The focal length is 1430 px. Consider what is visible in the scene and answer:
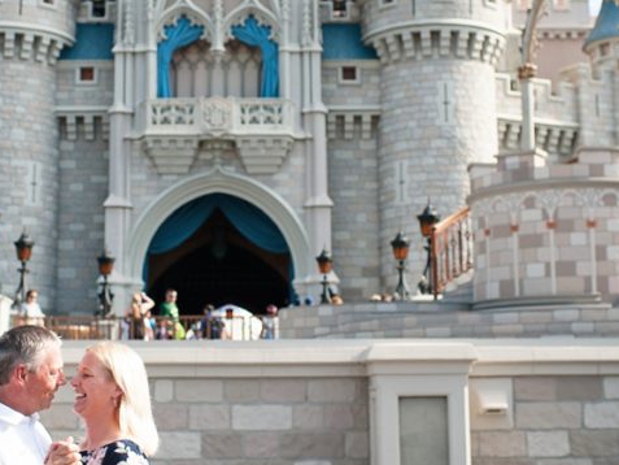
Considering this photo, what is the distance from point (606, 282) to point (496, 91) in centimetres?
1590

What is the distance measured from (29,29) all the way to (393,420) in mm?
22509

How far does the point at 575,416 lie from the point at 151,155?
68.7 feet

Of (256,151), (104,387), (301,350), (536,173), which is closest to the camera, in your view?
(104,387)

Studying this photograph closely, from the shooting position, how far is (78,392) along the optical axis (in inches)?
173

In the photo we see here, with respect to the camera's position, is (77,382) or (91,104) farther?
(91,104)

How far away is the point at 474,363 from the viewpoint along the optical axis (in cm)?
872

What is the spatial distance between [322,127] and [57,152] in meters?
5.59

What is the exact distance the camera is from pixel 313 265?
28965 mm

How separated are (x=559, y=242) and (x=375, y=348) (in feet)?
24.7

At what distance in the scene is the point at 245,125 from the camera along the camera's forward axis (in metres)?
29.0

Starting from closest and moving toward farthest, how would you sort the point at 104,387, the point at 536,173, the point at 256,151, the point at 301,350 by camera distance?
the point at 104,387 < the point at 301,350 < the point at 536,173 < the point at 256,151

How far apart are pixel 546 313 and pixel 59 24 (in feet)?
58.8

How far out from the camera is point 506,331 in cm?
1466

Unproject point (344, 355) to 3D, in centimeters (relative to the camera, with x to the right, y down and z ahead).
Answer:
(21, 75, 881)

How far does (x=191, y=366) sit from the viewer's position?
8794 mm

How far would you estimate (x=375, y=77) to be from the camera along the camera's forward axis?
99.9ft

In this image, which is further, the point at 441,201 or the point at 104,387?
the point at 441,201

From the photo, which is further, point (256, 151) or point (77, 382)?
point (256, 151)

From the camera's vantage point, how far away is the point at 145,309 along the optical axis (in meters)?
20.2

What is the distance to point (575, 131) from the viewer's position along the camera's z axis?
32.0m

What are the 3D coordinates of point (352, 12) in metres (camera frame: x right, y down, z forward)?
(0.95, -4.88, 31.69)

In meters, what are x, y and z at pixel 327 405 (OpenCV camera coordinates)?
(0.11, 1.05, 8.81)
